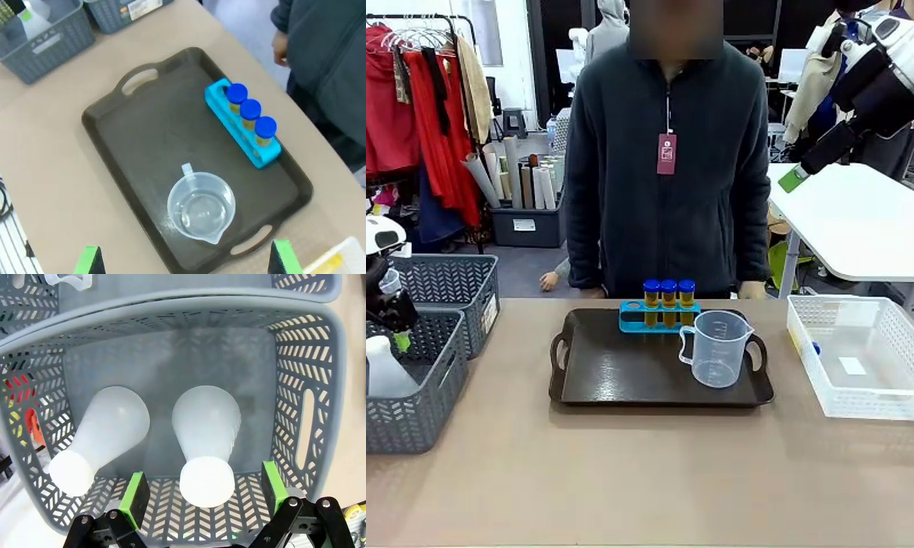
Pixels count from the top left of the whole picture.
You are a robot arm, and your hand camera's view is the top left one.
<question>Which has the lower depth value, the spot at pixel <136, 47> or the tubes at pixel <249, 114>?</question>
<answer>tubes at pixel <249, 114></answer>
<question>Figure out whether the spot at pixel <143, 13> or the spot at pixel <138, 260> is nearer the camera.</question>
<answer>spot at pixel <138, 260></answer>
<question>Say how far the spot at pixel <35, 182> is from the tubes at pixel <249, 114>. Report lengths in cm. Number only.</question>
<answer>44.0</answer>
